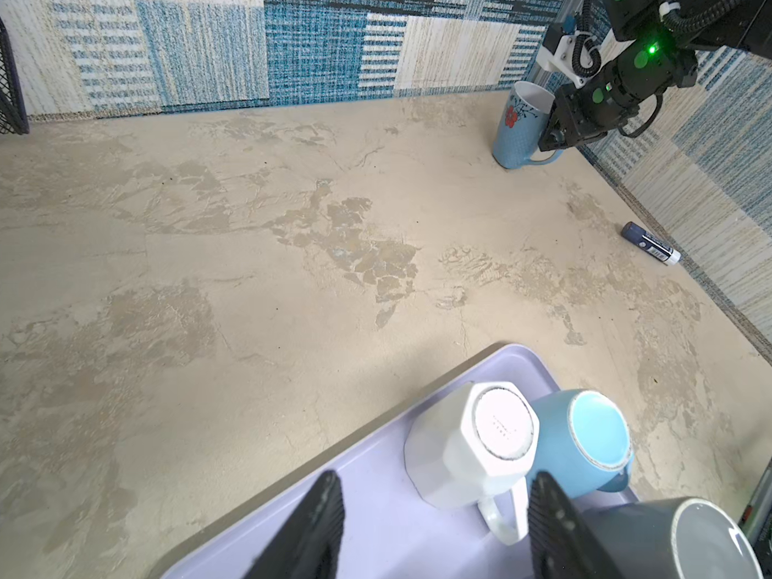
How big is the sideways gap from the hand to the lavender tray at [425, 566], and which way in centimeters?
I need to move sideways to line up with the lavender tray at [425, 566], and the move is 0.9 centimetres left.
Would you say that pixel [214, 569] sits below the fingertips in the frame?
Yes.
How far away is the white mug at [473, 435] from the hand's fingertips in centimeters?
Distance from the claw tips to the white mug at [473, 435] is estimated at 16.1 centimetres.
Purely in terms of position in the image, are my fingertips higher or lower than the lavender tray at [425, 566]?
In the image, the fingertips appear higher than the lavender tray at [425, 566].
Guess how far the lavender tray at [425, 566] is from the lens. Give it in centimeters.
The camera is separated from the lavender tray at [425, 566] by 29.4 centimetres.
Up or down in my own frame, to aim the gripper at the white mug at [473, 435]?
In the gripper frame, the vertical direction toward the white mug at [473, 435] is down.
